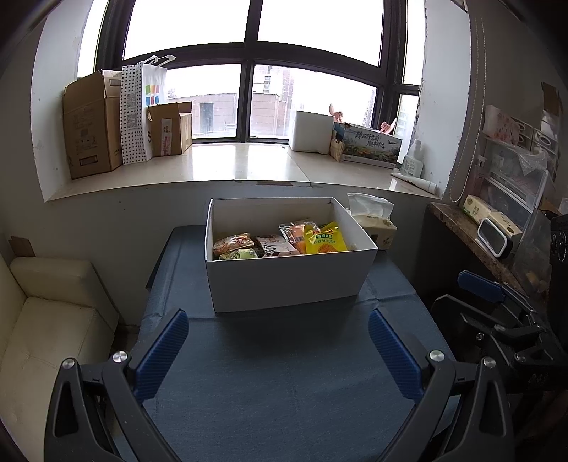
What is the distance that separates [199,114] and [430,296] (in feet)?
5.20

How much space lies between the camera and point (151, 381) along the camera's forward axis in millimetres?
65

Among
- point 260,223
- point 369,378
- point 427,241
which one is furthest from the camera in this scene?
point 427,241

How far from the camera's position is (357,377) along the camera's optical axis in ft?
0.92

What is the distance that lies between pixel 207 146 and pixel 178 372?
87.2cm

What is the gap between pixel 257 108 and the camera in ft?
2.94

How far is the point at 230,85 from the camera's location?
80.0 centimetres

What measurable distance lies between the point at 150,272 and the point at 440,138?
3.875 feet

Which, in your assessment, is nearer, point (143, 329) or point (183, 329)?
point (183, 329)

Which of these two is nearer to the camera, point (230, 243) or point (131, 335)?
point (230, 243)

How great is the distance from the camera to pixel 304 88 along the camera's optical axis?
86.2 cm

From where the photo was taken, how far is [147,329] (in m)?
0.31

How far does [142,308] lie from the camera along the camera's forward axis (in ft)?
2.45

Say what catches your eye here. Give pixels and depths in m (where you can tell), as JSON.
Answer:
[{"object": "green label", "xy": [325, 240], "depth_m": 0.416}, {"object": "silver-and-orange foil packet", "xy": [296, 232], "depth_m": 0.456}, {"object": "pale pink-printed packet", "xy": [273, 245]}, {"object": "white rectangular cardboard box", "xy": [287, 280], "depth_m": 0.347}, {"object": "dark blue cloth-covered table", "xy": [284, 373], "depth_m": 0.286}, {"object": "orange-red packet", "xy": [232, 243], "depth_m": 0.399}]

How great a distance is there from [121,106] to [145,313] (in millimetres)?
722

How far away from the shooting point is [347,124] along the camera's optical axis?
2.432 ft

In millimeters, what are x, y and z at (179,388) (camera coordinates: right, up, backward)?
(-145, -204, -241)

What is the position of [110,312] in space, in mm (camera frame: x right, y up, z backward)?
(-712, -279, -679)
